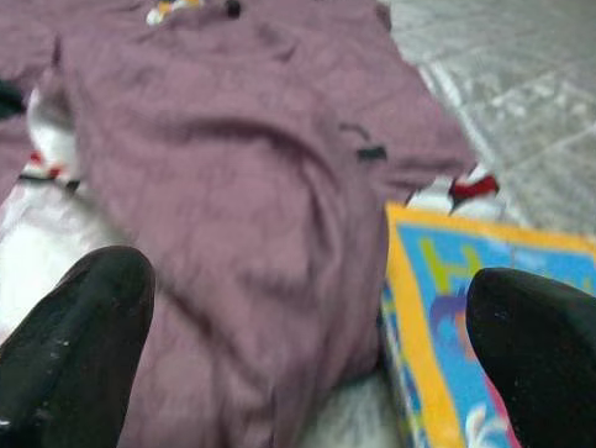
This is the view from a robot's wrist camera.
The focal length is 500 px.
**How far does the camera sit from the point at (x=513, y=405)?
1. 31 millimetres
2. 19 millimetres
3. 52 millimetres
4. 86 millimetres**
4.

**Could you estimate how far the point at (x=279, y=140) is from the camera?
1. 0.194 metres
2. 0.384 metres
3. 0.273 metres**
1.

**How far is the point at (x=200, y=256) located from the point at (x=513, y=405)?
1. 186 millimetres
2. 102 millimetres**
2.

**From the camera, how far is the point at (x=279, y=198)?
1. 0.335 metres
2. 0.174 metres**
2.

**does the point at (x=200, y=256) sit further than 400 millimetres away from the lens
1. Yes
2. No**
2.

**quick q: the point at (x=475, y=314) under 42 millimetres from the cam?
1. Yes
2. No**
2.

